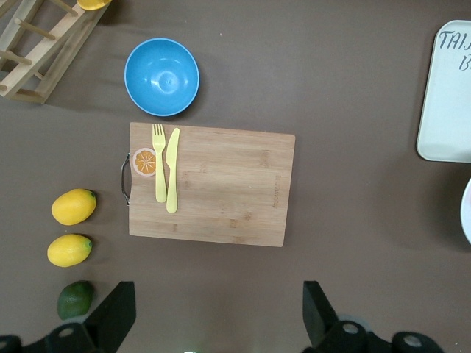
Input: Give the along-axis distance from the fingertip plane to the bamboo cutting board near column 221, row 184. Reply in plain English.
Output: Along the tool axis, the bamboo cutting board near column 221, row 184 sits beyond the tool tip by 16.7 inches.
